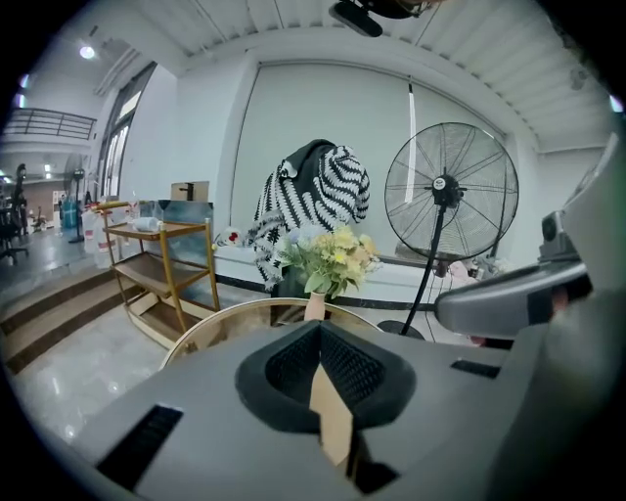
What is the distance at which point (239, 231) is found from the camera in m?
1.25

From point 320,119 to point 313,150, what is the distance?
0.79 m

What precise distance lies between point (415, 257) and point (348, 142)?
1.31 metres

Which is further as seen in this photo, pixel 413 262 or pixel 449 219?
pixel 413 262

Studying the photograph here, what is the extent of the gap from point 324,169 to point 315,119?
97.7cm

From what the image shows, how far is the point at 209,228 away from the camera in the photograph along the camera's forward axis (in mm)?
572

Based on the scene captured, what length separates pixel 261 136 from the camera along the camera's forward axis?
46.23 inches

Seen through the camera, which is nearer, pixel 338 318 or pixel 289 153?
pixel 338 318

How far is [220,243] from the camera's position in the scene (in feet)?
4.19

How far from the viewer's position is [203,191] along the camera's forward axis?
1098mm

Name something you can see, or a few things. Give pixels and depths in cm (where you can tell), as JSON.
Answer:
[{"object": "striped garment", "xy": [313, 192], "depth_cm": 67.0}, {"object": "table", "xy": [220, 323], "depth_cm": 36.5}, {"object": "wooden shelf cart", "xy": [161, 264]}]

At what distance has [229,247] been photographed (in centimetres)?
127.9

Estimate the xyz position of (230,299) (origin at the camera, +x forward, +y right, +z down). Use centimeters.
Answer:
(114.3, -73.9, 43.4)

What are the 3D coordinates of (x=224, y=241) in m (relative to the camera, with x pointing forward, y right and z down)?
(1.266, -0.860, -0.083)

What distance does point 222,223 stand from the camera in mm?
1270

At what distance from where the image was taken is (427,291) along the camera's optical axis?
1.22 m

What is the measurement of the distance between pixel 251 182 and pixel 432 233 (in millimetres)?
1508

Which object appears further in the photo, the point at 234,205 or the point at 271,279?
the point at 234,205
